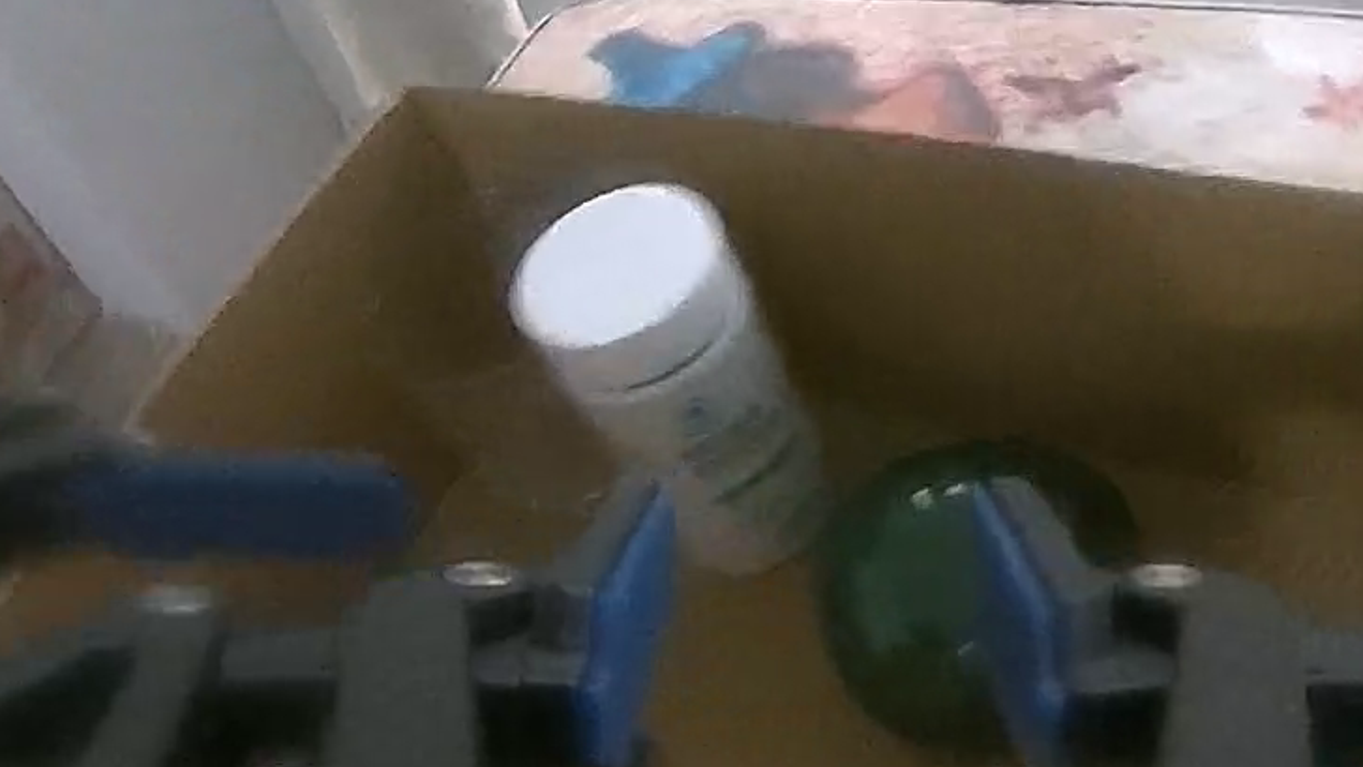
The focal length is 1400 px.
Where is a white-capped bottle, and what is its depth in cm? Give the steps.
Position in the image: (630, 293)
Edge pixels: (596, 425), (767, 339)
Apparent size = sqrt((767 - 596)^2 + (425 - 339)^2) = 191 px
Actual size ≈ 4.9 cm
Depth = focal length * actual size / apparent size = 1400 * 4.9 / 191 = 35.9 cm
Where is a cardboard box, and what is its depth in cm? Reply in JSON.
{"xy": [1266, 360], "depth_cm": 32.4}
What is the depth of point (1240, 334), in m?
0.32
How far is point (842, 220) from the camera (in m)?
0.36
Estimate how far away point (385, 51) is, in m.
1.28
